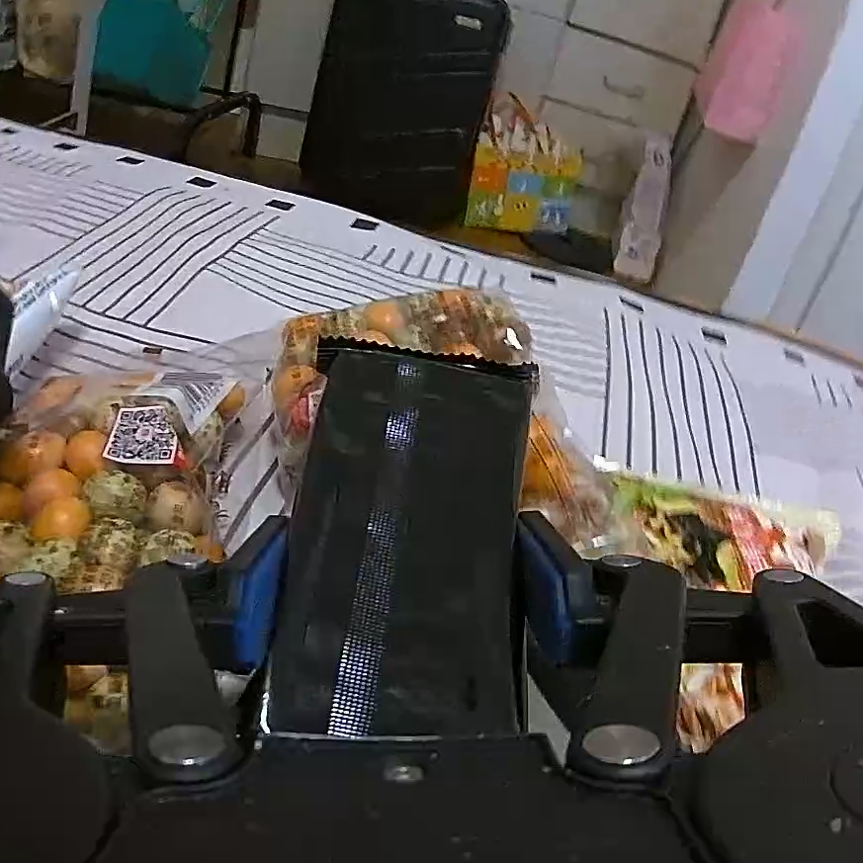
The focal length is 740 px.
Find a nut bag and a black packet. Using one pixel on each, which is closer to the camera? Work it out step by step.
Nut bag: pixel (77, 481), depth ≈ 18.5 cm
Black packet: pixel (413, 501), depth ≈ 13.7 cm
Comparison: 13.7 < 18.5
Closer: black packet
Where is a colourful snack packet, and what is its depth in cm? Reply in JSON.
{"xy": [730, 531], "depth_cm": 19.7}
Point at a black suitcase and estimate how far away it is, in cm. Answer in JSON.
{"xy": [403, 96], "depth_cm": 145.6}
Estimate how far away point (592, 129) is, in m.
1.671
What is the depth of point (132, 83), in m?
1.373
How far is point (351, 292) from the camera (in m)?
0.366
